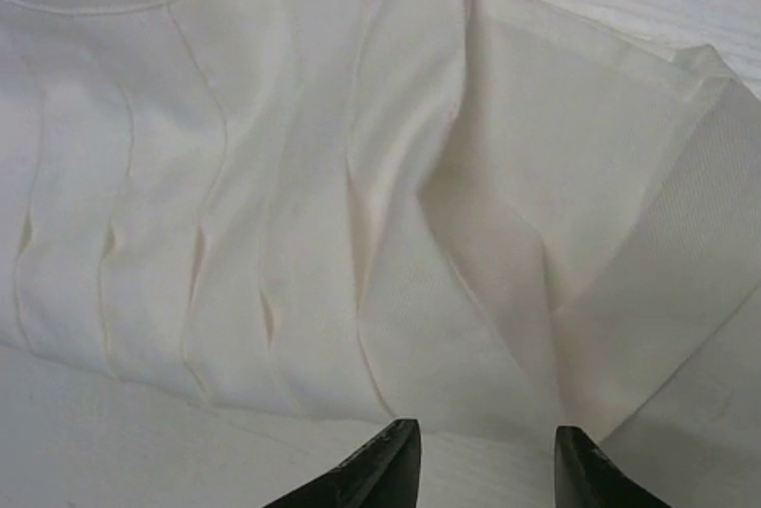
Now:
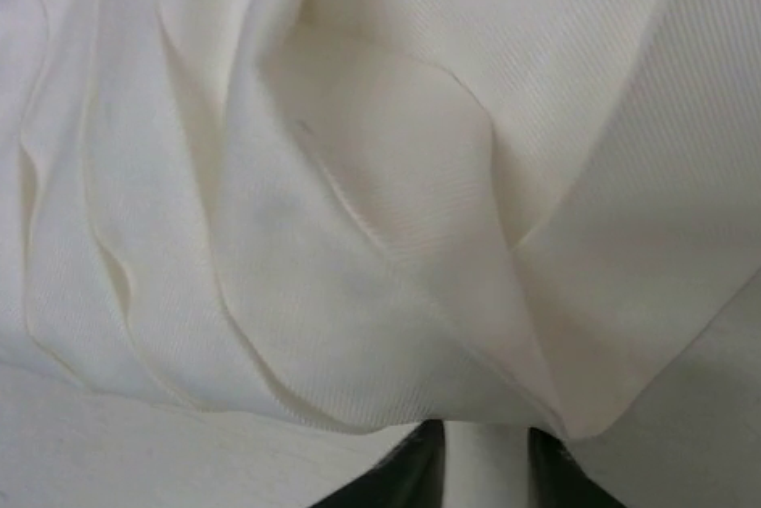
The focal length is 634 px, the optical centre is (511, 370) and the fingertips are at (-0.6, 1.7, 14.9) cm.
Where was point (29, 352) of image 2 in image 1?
[174, 371]
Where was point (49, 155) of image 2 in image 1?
[218, 234]
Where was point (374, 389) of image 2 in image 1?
[446, 401]
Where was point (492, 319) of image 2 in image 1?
[533, 357]
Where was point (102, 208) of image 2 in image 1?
[273, 272]
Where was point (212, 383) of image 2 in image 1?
[329, 394]
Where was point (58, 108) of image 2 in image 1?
[236, 203]
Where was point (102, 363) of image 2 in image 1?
[235, 380]
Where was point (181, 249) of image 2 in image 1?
[332, 303]
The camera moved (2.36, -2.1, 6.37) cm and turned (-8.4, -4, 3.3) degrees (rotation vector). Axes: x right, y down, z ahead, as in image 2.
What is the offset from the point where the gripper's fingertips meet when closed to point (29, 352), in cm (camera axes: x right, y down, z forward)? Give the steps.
In image 1: (174, 371)
Lens distortion: small
With the camera's turn undone = (174, 371) rotated by (8.4, 4, -3.3) degrees = (224, 297)
Shift in x = 224 - 29 = 195 px
Pixels from centre = 224 - 511 = -287 px
Depth = (focal length × move right - pixels from centre × move ahead) / shift = (634 × 2.36 - (-287) × 6.37) / 195 = (1496.24 - (-1828.19)) / 195 = 3324.43 / 195 = 17.0 cm
Right of the camera ≈ -13.1 cm
Down from the camera ≈ -0.5 cm
Offset = (right, down, depth) - fingertips = (-13.1, -0.5, 17.0) - (-0.6, 1.7, 14.9) = (-12.5, -2.2, 2.1) cm
Is that point where the fingertips would close? no
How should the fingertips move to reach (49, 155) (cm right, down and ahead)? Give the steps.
In image 1: (218, 234)
Lens distortion: small
With the camera's turn undone = (218, 234) rotated by (8.4, 4, -3.3) degrees = (249, 155)
Shift in x = 249 - 49 = 200 px
Pixels from centre = 249 - 511 = -262 px
Depth = (focal length × move right - pixels from centre × move ahead) / shift = (634 × 2.36 - (-262) × 6.37) / 200 = (1496.24 - (-1668.94)) / 200 = 3165.18 / 200 = 15.8 cm
Right of the camera ≈ -11.7 cm
Down from the camera ≈ -5.5 cm
Offset = (right, down, depth) - fingertips = (-11.7, -5.5, 15.8) - (-0.6, 1.7, 14.9) = (-11.1, -7.2, 0.9) cm
Is that point where the fingertips would close? no
